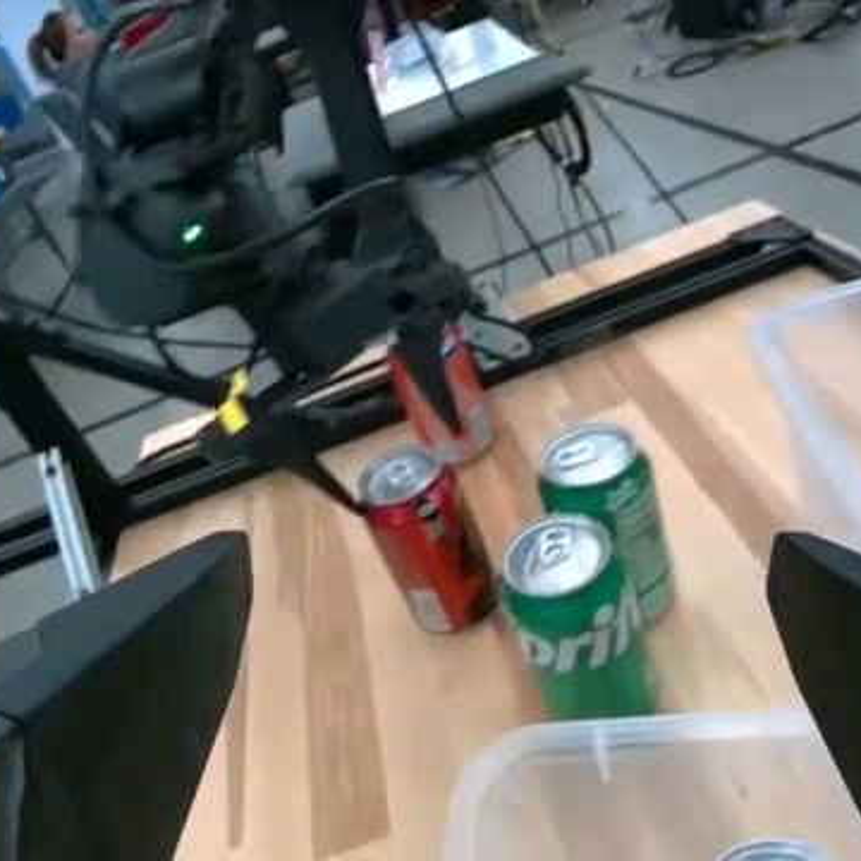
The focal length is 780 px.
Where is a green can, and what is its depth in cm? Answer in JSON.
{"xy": [599, 474], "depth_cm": 42.1}
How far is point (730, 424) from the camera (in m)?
0.607
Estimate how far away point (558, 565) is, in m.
0.377
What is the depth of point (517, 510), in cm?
60.8
